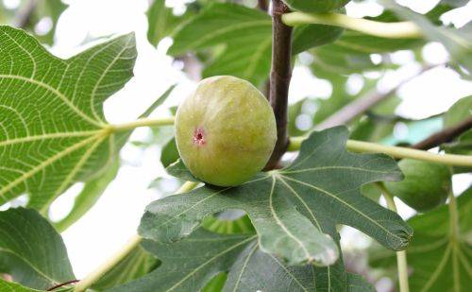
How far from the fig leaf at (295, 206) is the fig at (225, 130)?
2.3 in

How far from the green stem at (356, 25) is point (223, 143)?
2.9 in

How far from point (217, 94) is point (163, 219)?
2.3 in

